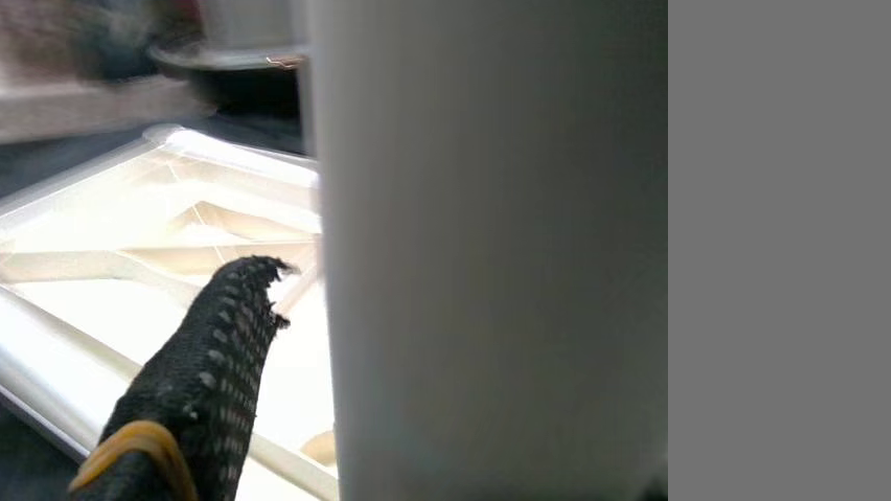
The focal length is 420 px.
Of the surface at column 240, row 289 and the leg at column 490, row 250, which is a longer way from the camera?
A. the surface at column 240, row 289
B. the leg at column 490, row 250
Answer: A
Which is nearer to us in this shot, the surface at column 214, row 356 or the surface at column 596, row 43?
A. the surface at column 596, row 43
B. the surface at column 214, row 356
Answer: A
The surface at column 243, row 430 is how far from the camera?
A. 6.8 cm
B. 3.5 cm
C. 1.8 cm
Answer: A
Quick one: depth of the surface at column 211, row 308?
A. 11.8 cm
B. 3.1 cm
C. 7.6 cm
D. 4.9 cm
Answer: C
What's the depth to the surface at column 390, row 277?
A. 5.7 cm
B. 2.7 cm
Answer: A
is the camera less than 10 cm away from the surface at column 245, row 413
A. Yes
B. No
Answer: A
